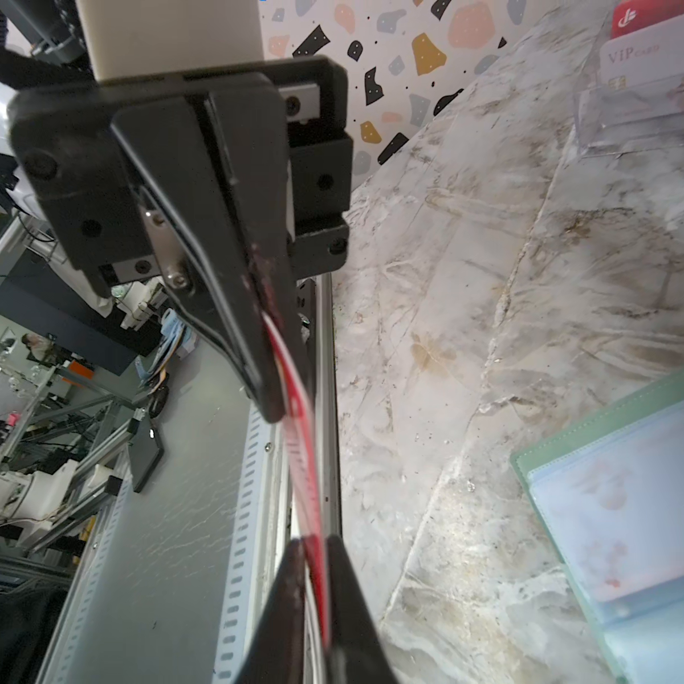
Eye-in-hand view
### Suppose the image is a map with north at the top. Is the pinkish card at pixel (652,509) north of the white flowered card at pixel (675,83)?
no

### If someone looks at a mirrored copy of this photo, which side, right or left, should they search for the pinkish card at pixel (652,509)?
left

